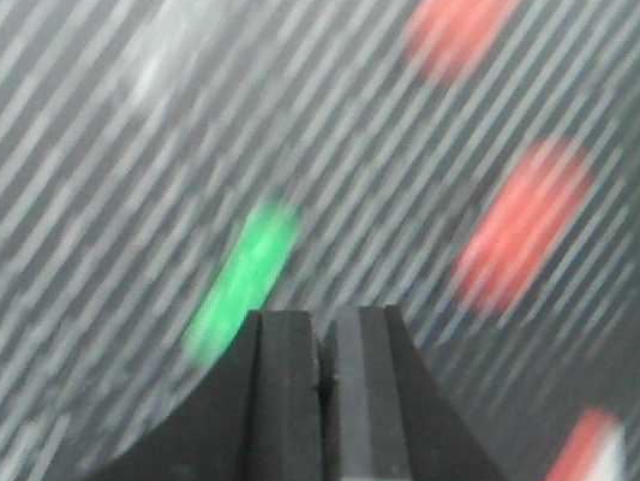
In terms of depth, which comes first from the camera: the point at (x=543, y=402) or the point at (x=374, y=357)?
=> point at (x=374, y=357)
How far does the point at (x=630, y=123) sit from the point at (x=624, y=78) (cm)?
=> 2.3
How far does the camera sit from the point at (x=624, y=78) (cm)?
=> 29.1
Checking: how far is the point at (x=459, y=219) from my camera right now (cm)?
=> 29.1
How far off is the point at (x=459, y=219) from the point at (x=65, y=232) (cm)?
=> 18.1
